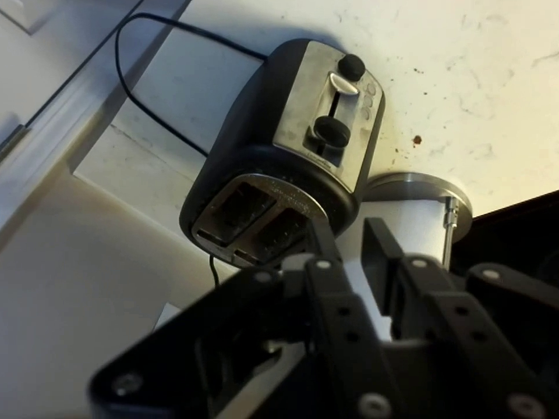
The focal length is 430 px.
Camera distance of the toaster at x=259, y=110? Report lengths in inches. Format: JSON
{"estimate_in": 16.3}
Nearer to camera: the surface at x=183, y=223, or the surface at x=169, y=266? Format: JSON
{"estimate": "surface at x=183, y=223"}
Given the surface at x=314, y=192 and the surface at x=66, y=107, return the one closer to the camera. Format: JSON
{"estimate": "surface at x=314, y=192"}
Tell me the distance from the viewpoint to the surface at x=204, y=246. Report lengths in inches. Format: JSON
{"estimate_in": 21.2}
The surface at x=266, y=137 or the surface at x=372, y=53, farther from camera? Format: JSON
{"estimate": "surface at x=372, y=53"}
